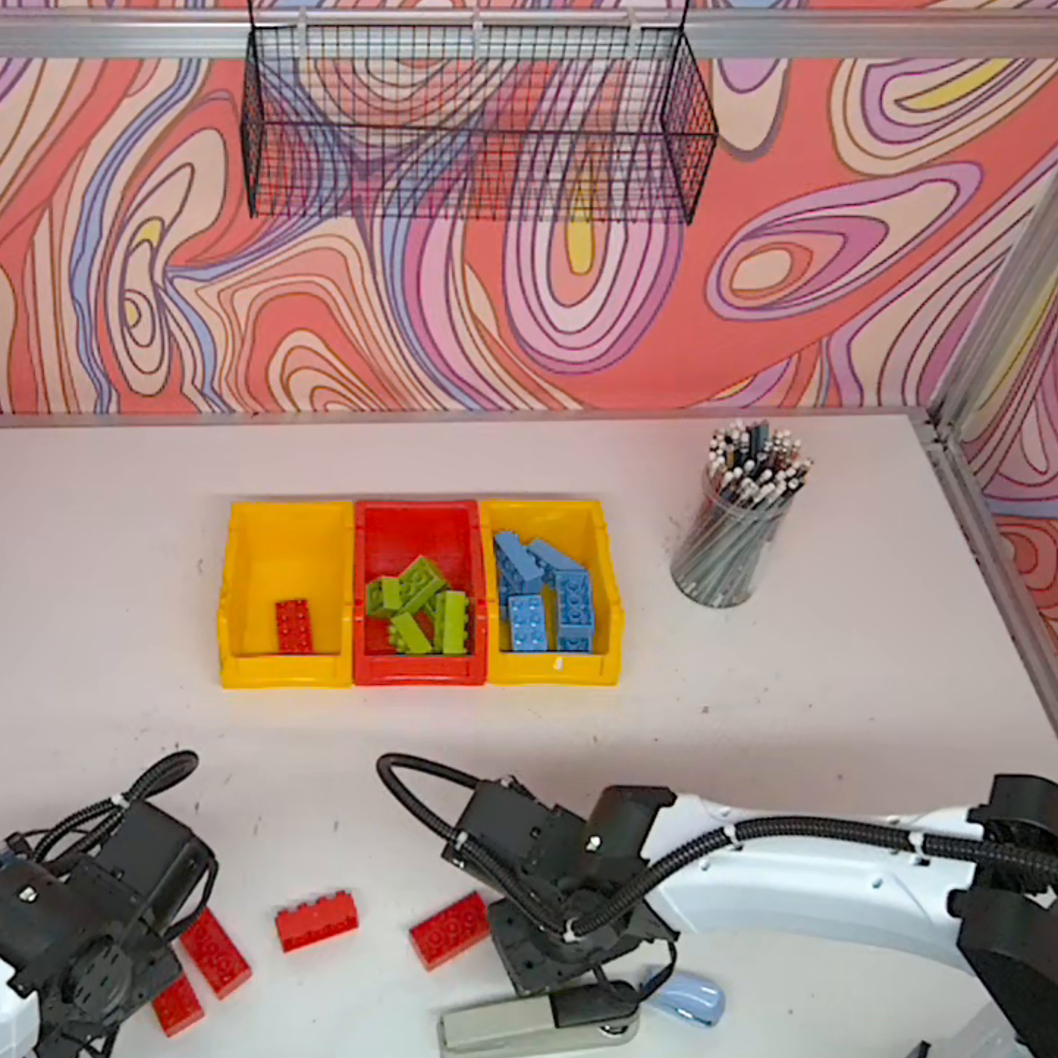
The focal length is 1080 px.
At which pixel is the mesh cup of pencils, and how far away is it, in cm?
(754, 467), 95.3 cm
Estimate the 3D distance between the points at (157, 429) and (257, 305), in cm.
20.2
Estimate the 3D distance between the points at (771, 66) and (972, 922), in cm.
80.2
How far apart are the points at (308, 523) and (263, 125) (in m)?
0.372
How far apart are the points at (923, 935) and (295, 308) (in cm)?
88.0
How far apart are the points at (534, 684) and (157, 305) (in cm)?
57.6
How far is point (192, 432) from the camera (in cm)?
127.7
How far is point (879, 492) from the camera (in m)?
1.198
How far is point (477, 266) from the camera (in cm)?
114.1
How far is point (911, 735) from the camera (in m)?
0.987
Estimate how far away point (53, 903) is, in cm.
57.7
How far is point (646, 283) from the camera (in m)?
1.167
